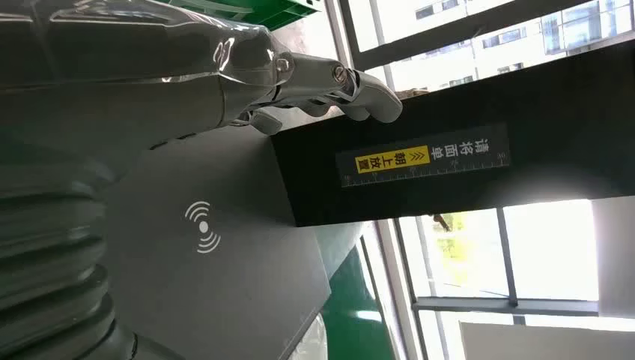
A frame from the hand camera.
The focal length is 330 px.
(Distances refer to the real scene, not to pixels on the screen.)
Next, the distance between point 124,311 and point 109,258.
roughly 40 mm
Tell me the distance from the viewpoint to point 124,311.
roughly 225 mm
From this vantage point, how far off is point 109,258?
roughly 220 mm
